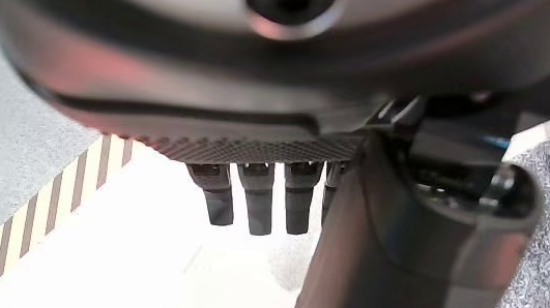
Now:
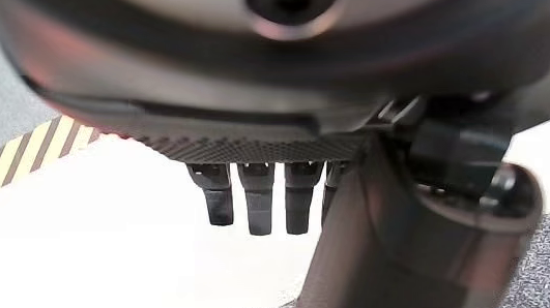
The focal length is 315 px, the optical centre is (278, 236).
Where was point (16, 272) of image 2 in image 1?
out of view
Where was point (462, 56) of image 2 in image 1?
on the gripper
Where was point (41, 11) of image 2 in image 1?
on the gripper
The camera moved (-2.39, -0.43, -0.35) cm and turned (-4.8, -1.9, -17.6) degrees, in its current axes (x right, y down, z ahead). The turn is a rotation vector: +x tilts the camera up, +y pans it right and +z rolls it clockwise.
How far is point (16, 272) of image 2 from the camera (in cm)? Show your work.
Match in image 1: out of view, so can't triangulate
Depth by eye ≈ 58.6 cm
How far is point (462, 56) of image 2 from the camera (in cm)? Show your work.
Match in image 1: it moves with the camera, so can't triangulate
Depth by eye ≈ 4.8 cm
